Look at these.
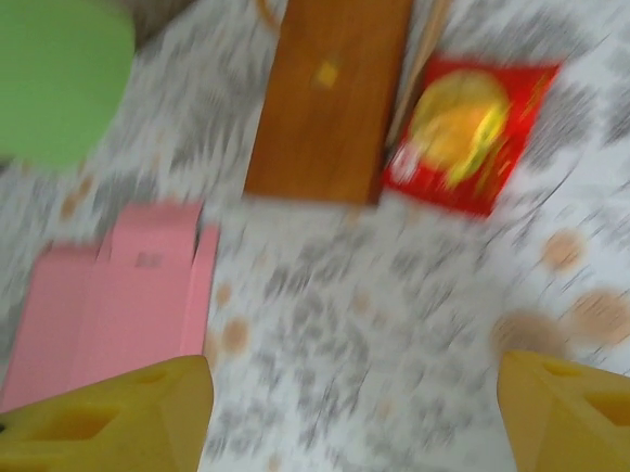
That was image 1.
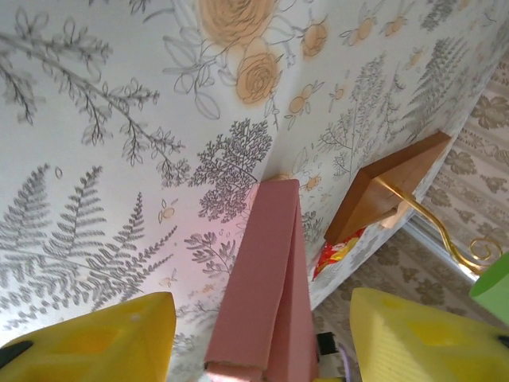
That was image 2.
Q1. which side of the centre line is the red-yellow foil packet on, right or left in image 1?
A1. Right

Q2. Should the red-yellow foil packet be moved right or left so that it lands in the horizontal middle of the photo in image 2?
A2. Left

